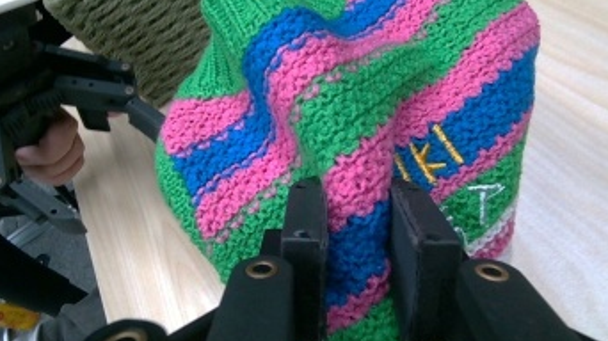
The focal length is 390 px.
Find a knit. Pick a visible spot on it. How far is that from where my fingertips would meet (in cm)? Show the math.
Where the fingertips would meet: pixel (346, 201), depth ≈ 11.2 cm
Knit: pixel (360, 86), depth ≈ 8.9 cm
Ahead = object depth − fingertip depth = 8.9 − 11.2 = -2.3 cm
Right of the fingertips ≈ 0.1 cm
Down from the fingertips ≈ -2.8 cm
Straight-line distance = √(ahead² + right² + down²) = √((-2.3)² + 0.1² + (-2.8)²) = 3.6 cm
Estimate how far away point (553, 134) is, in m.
0.236
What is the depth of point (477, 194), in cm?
10.8
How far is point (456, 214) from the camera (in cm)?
10.9
